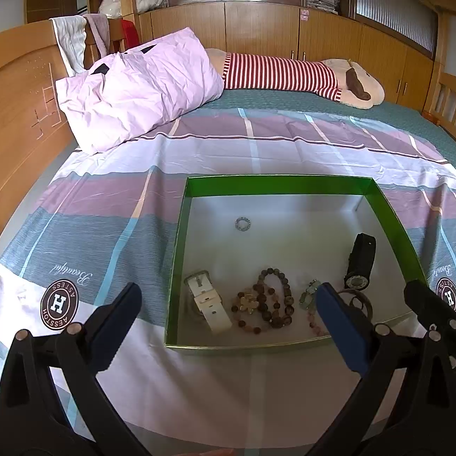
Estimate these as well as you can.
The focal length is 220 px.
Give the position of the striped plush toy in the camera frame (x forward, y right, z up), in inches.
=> (29.2, 12.1, 25.2)
